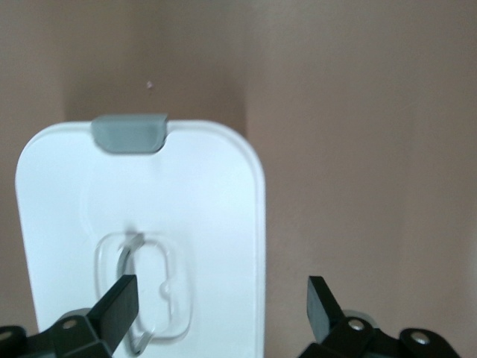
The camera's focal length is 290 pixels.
1. the depth at the white lid at (177, 212)?
A. 0.269 m
B. 0.127 m
C. 0.060 m
D. 0.028 m
A
2. What lateral offset separates the white lid at (177, 212) from the gripper's fingertips?
A. left by 0.048 m
B. right by 0.048 m
A
3. Work out whether, in its camera frame, the gripper shifts up or down to point straight at the white lid at (177, 212).
A. down
B. up
B
